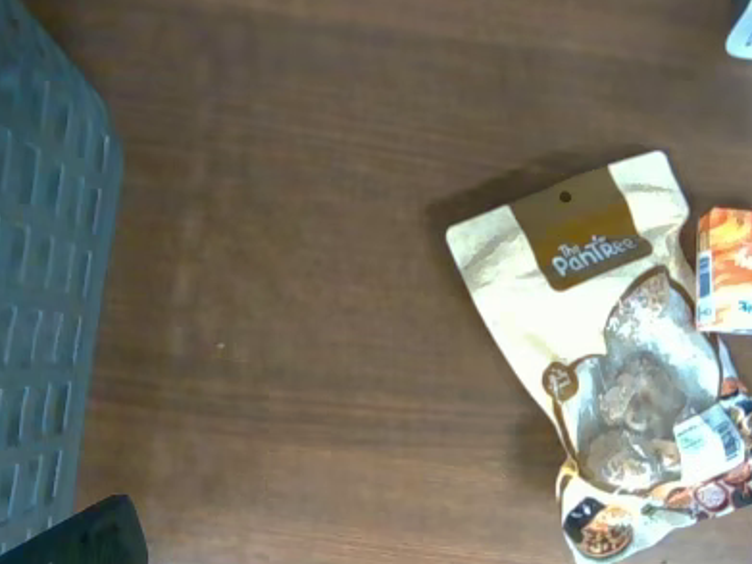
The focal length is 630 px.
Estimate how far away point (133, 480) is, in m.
0.382
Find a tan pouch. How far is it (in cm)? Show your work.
Location: (572, 258)
Edge pixels: (553, 188), (687, 524)
Span in pixels = sqrt((687 - 553)**2 + (524 - 188)**2) = 362 px
Real span ~ 21.5 cm
Distance = focal length * real span / span in pixels = 630 * 21.5 / 362 = 37.4 cm
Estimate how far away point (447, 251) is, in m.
0.403
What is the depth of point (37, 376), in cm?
31.8
